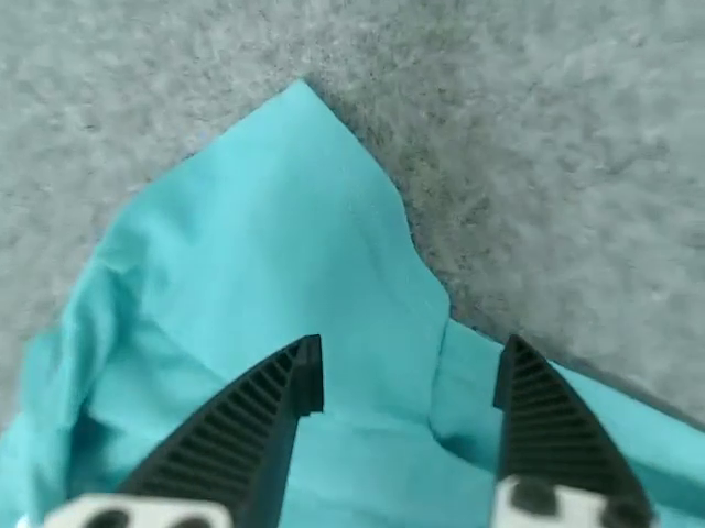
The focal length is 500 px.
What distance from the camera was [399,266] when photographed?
17.4cm

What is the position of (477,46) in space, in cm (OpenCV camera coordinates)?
(4.5, -7.8, 17.6)

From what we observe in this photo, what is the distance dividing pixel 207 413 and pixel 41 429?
0.399ft

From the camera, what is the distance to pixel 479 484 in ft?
0.55

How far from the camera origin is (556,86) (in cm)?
17.3

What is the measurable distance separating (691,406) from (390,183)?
0.407ft

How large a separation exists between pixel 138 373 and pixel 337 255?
3.30 inches

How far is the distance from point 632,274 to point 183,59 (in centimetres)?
17.7

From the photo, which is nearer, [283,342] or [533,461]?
[533,461]

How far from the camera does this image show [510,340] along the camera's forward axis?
125 millimetres

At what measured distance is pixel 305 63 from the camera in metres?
0.18

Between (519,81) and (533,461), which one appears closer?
(533,461)

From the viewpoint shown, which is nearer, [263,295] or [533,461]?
[533,461]

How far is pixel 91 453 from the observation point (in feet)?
0.59

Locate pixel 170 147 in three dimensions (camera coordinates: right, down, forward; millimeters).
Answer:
(-67, -44, 184)

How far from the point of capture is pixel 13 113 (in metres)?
0.19

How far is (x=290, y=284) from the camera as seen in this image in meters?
0.18

